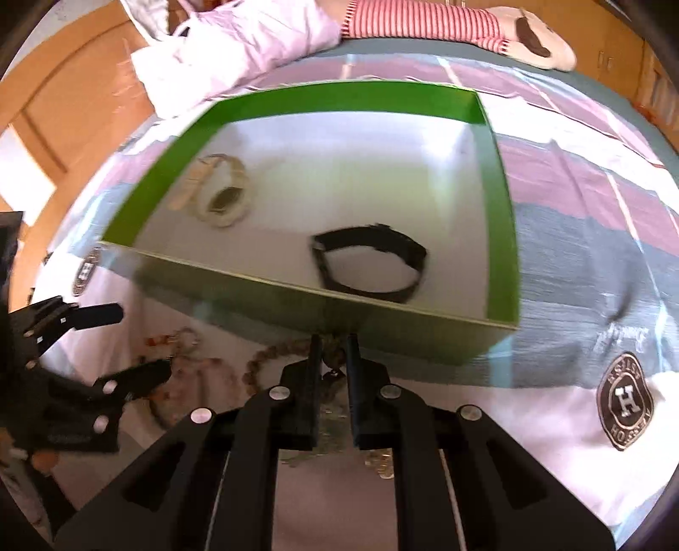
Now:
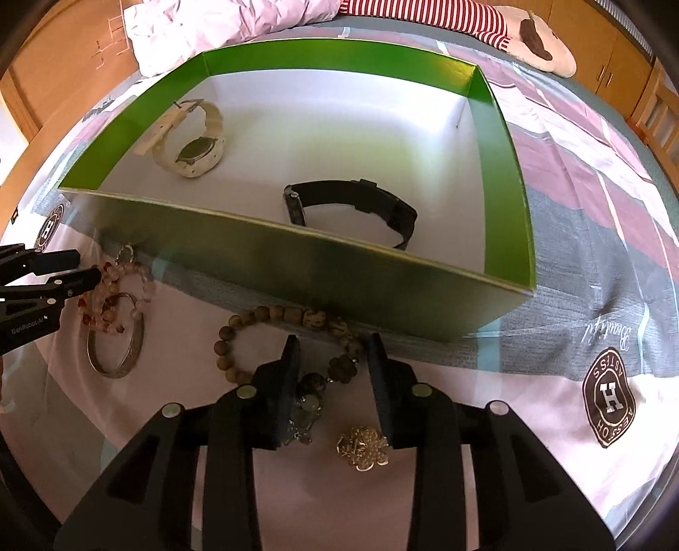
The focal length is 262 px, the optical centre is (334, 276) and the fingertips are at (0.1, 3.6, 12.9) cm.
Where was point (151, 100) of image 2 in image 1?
[177, 154]
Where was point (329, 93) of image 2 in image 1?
[342, 131]
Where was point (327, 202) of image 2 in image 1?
[349, 245]
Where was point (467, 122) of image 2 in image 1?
[471, 148]
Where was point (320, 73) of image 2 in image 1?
[332, 114]
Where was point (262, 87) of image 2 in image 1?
[278, 129]
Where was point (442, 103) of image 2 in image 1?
[448, 131]
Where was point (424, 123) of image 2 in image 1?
[433, 154]
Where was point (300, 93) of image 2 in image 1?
[315, 133]
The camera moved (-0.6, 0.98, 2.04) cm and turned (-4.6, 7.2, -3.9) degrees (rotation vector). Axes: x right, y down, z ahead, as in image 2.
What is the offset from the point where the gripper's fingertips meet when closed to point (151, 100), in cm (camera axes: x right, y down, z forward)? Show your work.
Same point in image 1: (177, 154)
Lens distortion: too large to triangulate
Depth ≈ 15.0 cm
Right of the camera ≈ -16.5 cm
Down from the camera ≈ -15.8 cm
From the fingertips = (right, down, depth) - fingertips = (-16.5, -15.8, 15.0) - (0.1, 3.6, 12.9) = (-16.6, -19.4, 2.1) cm
Between the fingers? no
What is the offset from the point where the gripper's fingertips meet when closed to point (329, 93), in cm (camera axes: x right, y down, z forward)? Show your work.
Same point in image 1: (342, 131)
Lens distortion: too large to triangulate
Depth ≈ 20.3 cm
Right of the camera ≈ -0.5 cm
Down from the camera ≈ -17.3 cm
From the fingertips = (right, down, depth) - fingertips = (-0.5, -17.3, 20.3) - (0.1, 3.6, 12.9) = (-0.6, -20.9, 7.4) cm
Between the fingers? no
